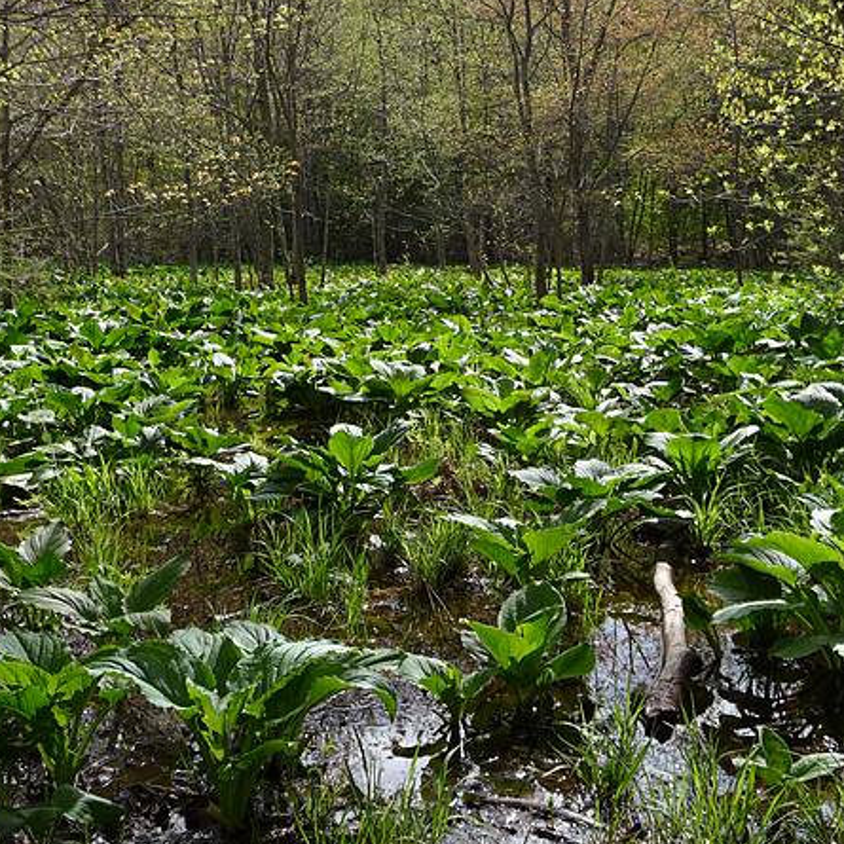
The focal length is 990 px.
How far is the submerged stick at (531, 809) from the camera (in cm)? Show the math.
Endpoints: (462, 796), (598, 822)
Actual size ≈ 37.2 cm
Size in pixels = √((598 - 462)² + (822 - 796)²) = 138 px
Depth = focal length · actual size / size in pixels = 990 · 37.2 / 138 = 266.9 cm
